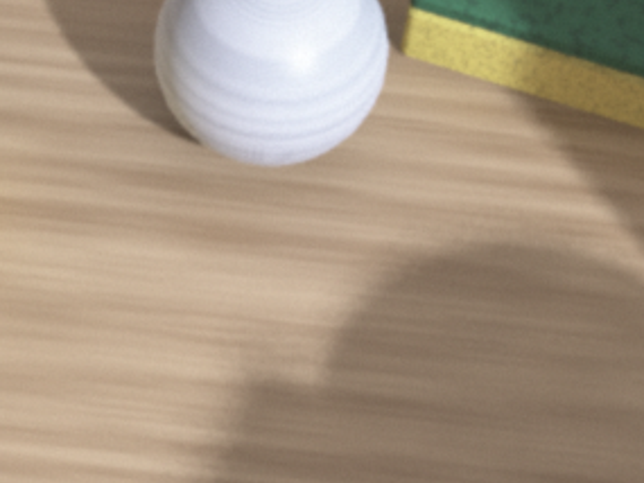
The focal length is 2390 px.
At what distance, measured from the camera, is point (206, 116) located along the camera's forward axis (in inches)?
22.20

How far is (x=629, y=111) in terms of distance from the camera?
60.8 centimetres

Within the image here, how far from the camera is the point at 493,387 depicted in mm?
566

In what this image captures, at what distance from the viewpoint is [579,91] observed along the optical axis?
60.8 cm
